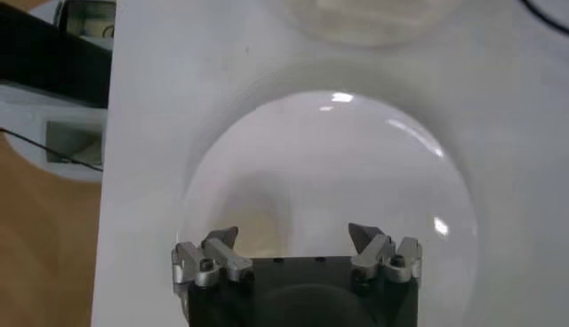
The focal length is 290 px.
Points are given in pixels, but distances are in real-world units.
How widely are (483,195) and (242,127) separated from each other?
0.291 meters

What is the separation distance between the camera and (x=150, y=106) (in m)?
0.345

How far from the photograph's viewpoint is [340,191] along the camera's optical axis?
1.109 ft

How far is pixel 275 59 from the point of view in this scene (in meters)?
0.351

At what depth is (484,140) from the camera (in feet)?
1.137

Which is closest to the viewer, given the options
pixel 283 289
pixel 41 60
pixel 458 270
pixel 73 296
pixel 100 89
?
pixel 283 289

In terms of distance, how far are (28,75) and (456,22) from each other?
86.3 centimetres

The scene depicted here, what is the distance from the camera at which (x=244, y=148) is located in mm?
325

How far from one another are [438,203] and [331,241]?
12.8 cm

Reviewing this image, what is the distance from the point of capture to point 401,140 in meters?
0.328

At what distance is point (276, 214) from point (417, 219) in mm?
161

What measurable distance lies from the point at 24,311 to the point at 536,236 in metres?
1.460

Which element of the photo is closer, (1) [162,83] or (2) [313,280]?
(2) [313,280]

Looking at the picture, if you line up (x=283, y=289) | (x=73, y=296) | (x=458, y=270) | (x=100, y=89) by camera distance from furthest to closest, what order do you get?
1. (x=73, y=296)
2. (x=100, y=89)
3. (x=458, y=270)
4. (x=283, y=289)

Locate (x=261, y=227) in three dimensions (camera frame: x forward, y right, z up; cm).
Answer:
(32.9, -2.8, -6.6)

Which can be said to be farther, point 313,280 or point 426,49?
point 426,49

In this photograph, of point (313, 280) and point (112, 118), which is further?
point (112, 118)

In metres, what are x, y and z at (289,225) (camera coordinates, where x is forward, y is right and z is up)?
(0.334, 0.003, -0.064)

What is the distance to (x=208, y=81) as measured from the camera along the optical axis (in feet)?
1.142

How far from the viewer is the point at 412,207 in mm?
334

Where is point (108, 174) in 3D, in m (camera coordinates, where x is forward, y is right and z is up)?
(0.338, -0.207, -0.007)

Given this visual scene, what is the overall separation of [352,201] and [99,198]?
1.047 metres

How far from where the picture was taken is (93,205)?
3.465 feet
